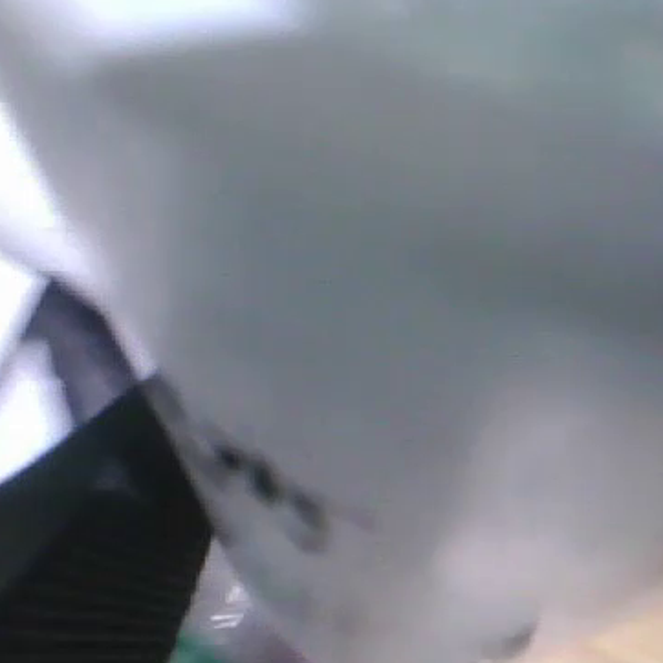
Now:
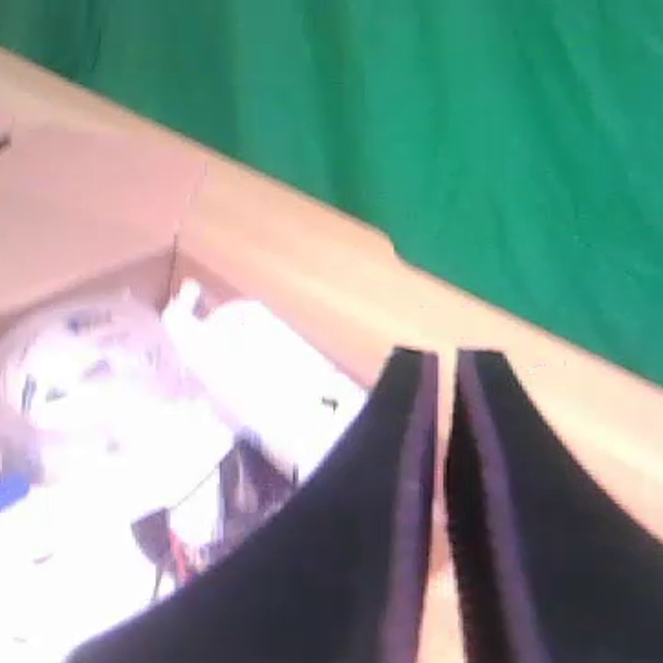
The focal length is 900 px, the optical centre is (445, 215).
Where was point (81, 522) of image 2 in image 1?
out of view
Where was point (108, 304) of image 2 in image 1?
out of view
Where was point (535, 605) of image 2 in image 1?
on the gripper
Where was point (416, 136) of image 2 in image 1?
out of view
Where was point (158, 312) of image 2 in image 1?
out of view
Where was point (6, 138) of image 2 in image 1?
out of view
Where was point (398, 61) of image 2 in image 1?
out of view
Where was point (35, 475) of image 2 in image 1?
out of view
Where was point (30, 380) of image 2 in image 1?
out of view
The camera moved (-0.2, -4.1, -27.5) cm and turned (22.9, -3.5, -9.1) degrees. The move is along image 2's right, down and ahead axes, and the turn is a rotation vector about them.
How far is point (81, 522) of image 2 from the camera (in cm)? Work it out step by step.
Match in image 1: out of view, so can't triangulate
Depth by eye ≈ 49.1 cm
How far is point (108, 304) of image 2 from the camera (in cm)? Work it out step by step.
Match in image 1: out of view, so can't triangulate
Depth by eye ≈ 55.7 cm
